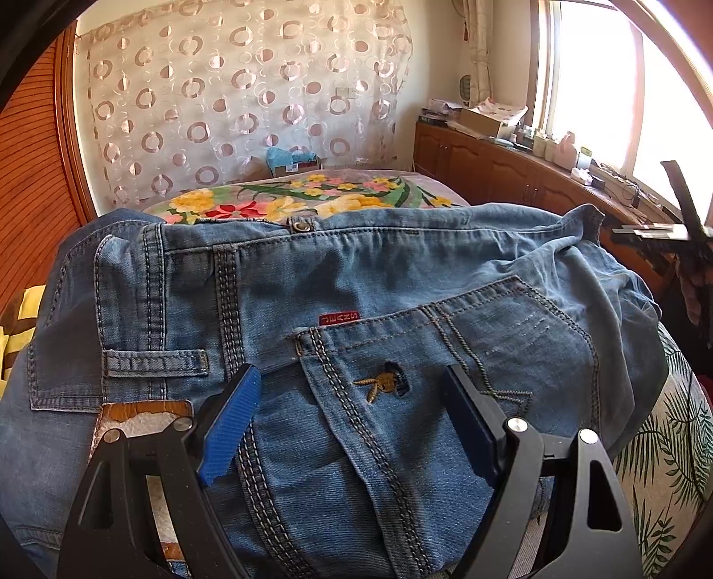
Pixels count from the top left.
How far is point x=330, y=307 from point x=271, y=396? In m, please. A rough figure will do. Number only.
0.05
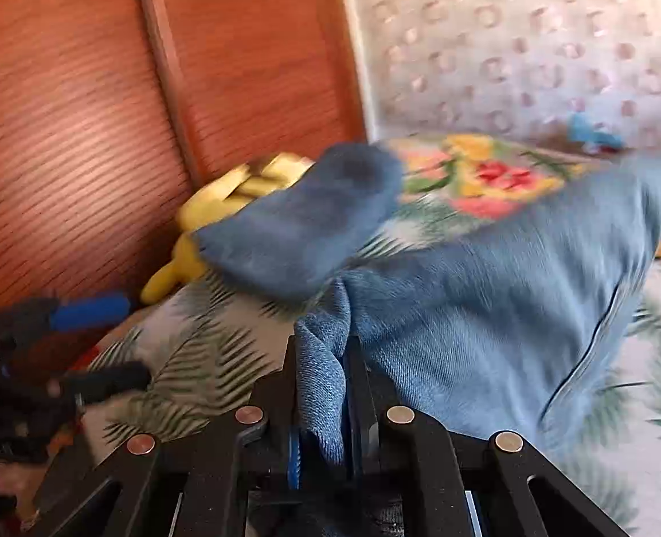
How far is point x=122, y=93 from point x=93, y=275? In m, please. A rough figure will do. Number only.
0.42
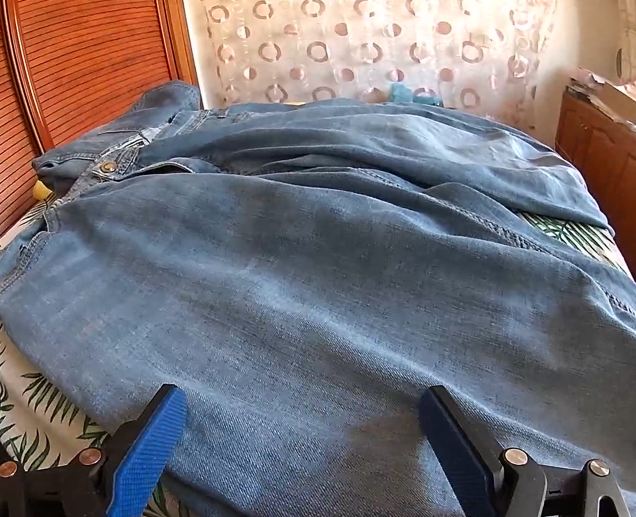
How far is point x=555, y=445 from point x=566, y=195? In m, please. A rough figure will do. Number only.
0.22
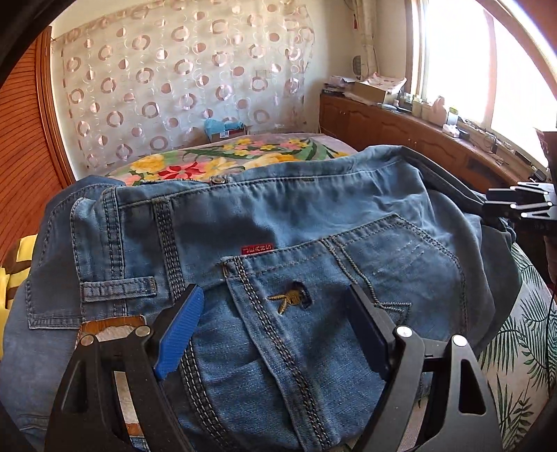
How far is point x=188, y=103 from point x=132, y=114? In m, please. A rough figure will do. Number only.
0.48
